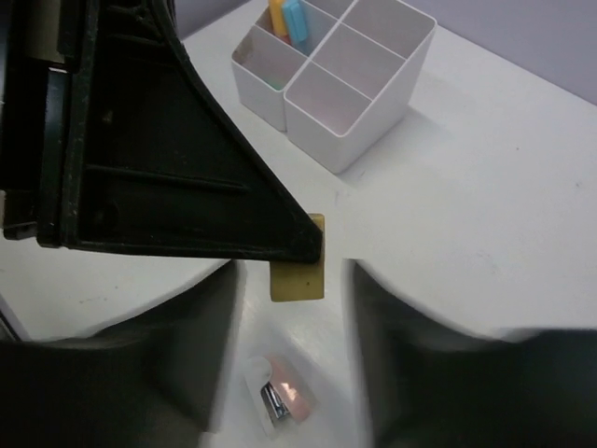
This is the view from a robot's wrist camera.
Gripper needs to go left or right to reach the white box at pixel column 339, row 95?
Right.
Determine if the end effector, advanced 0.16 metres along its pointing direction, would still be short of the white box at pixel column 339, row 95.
Yes.
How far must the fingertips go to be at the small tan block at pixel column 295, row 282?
About 0.010 metres.
